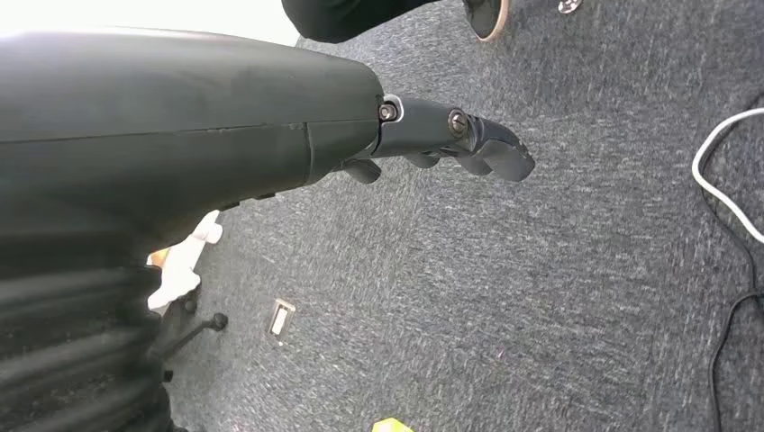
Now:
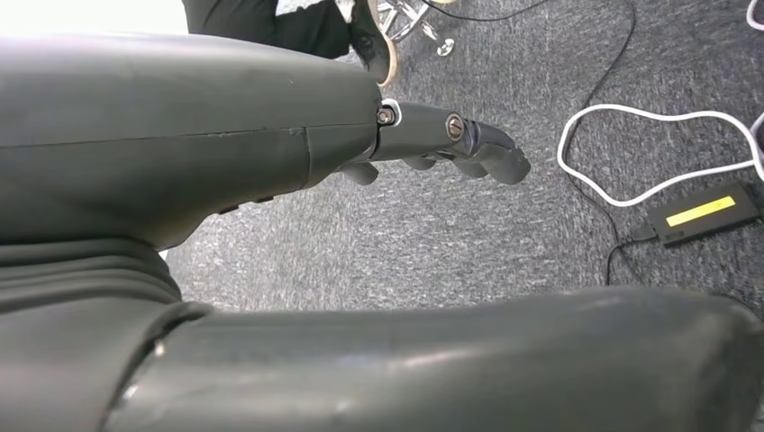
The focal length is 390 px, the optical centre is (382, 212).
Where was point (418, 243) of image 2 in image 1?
[491, 230]
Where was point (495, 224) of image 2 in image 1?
[589, 228]
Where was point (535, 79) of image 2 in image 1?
[684, 59]
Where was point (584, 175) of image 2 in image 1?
[725, 194]
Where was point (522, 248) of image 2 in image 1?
[616, 265]
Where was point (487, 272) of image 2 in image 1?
[566, 281]
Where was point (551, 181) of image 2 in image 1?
[675, 193]
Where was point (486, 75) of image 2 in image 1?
[617, 44]
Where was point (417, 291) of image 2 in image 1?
[479, 280]
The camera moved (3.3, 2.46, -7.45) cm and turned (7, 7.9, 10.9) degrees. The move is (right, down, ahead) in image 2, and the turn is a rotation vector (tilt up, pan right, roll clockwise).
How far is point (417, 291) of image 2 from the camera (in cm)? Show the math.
In image 1: (479, 280)
Lens distortion: small
Without the rotation = (479, 280) rotated by (-7, -7.9, -10.9) degrees = (441, 313)
Shift in x = 441 − 417 = 24 px
Pixels from centre = 441 − 382 = 59 px
Depth = (focal length × move right − pixels from centre × move ahead) / shift = (390 × 3.3 − 59 × (-7.45)) / 24 = (1287 − (-439.55)) / 24 = 1726.55 / 24 = 71.9 cm
